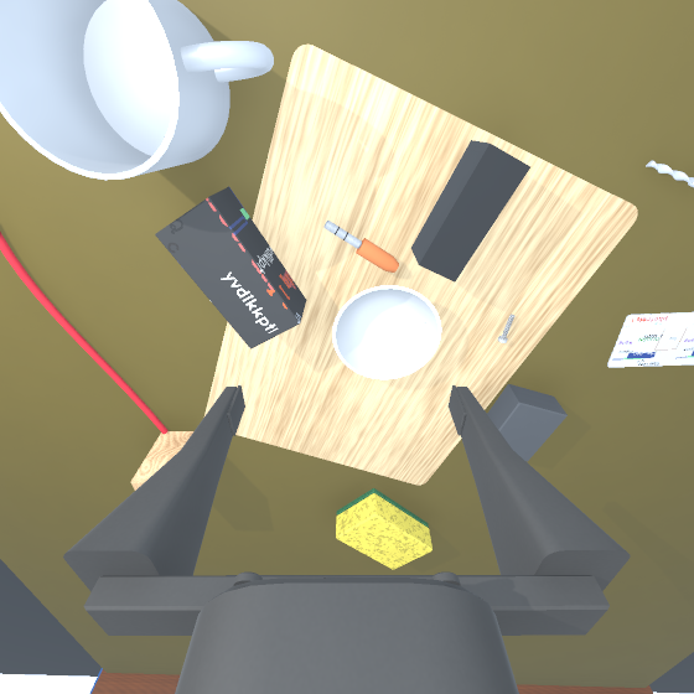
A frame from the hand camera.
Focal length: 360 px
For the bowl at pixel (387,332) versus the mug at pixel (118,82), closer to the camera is the mug.
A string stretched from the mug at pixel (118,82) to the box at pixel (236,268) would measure 13 centimetres.
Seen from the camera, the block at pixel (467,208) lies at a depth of 22 centimetres.
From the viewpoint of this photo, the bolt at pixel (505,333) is 31 centimetres away.
